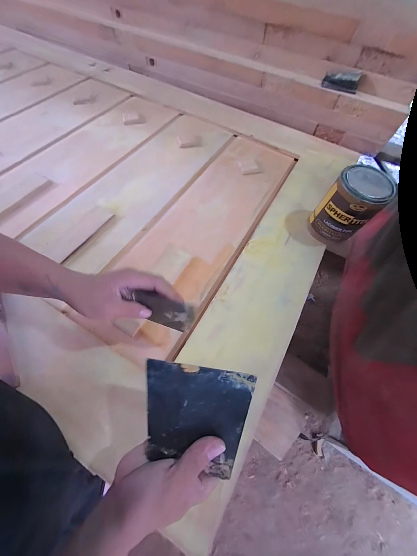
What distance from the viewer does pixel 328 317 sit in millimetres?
1268

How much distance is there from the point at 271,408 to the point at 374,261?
1.030 metres

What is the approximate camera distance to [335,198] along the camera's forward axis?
40.6 cm

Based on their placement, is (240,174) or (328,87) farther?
(328,87)

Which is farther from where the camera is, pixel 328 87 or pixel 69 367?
pixel 328 87

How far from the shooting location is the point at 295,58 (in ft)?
2.311

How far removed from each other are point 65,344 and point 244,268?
36.7 centimetres

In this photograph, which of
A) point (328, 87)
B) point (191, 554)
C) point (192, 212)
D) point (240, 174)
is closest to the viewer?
point (191, 554)

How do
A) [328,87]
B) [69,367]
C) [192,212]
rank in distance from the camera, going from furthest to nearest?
[328,87] > [192,212] > [69,367]

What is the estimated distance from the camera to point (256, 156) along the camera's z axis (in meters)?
0.627

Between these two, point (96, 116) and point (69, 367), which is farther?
point (96, 116)

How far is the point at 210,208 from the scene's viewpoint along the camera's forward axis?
514 mm

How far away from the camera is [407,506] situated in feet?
3.007

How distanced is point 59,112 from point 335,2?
0.883 meters

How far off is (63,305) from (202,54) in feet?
3.198

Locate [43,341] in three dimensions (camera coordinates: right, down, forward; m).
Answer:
(-0.290, 0.112, 0.354)

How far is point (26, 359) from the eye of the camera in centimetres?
33.7

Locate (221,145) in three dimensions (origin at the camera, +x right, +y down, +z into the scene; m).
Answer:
(0.044, -0.434, 0.657)

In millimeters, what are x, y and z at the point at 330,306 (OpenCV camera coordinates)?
(799, 186, 1318)

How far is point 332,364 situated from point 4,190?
1428mm

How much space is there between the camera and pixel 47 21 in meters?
0.873

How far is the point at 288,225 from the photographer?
498 mm

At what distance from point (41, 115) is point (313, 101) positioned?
3.006ft
